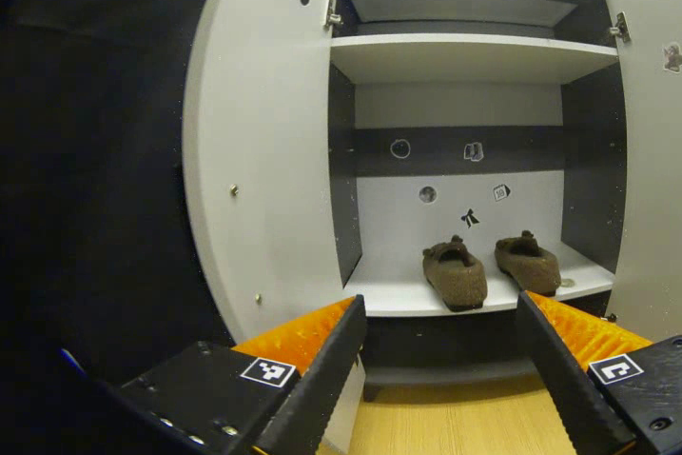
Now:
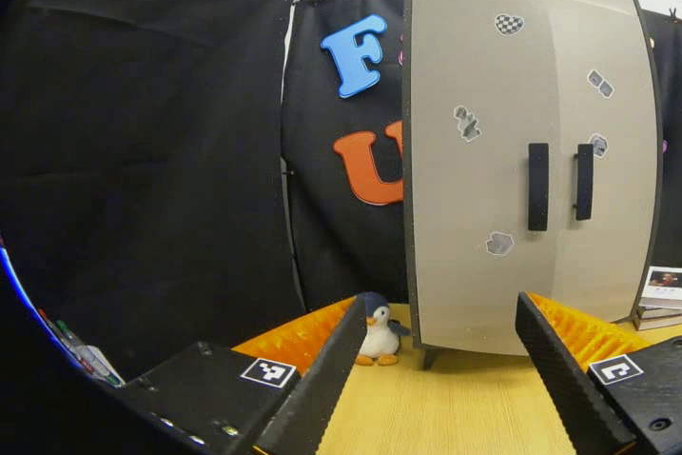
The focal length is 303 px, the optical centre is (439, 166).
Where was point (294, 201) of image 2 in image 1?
hidden
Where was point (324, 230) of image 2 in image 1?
hidden
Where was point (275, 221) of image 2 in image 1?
hidden
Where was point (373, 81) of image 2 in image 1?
hidden
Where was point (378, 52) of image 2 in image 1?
hidden
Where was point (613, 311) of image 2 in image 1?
hidden
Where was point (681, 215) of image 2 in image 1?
hidden
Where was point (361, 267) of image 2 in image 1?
hidden
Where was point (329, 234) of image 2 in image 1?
hidden
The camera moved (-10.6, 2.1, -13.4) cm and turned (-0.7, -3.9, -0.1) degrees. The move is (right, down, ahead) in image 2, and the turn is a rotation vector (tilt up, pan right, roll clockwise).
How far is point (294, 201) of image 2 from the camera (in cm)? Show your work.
Same point in image 1: hidden, so can't triangulate
Estimated depth ≈ 112.0 cm
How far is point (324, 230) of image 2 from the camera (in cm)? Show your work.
Same point in image 1: hidden, so can't triangulate
Estimated depth ≈ 112.3 cm
